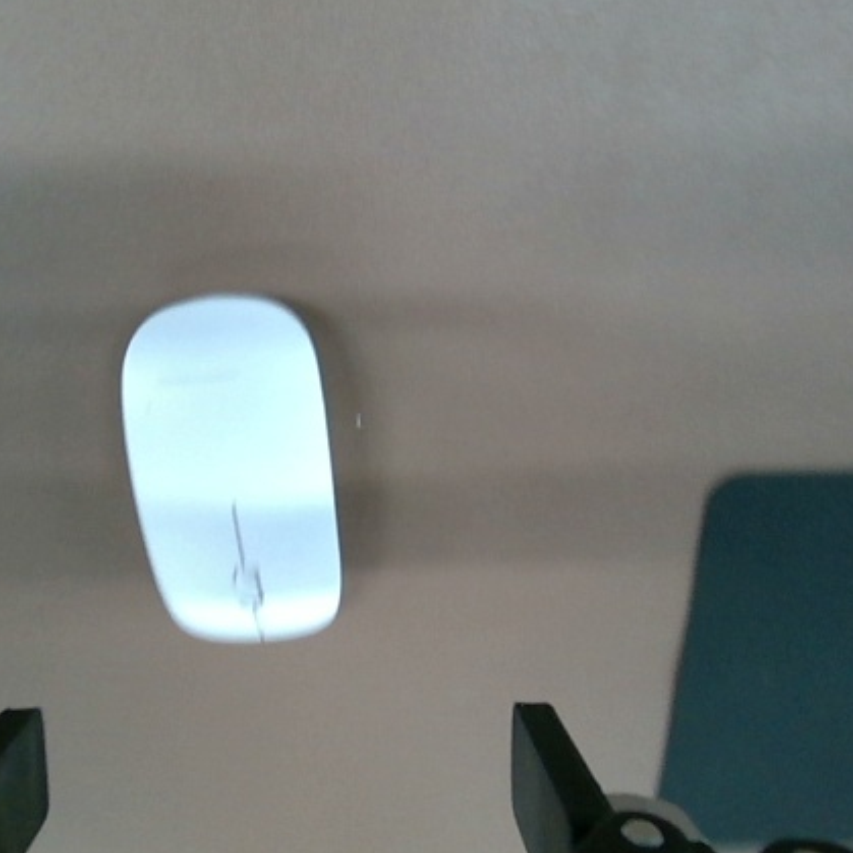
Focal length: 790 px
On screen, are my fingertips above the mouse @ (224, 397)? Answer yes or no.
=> No
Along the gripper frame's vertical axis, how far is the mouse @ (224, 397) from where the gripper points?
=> Up 2.5 in
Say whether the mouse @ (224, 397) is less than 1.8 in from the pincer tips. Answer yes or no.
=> No
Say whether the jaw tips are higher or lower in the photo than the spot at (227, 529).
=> Lower
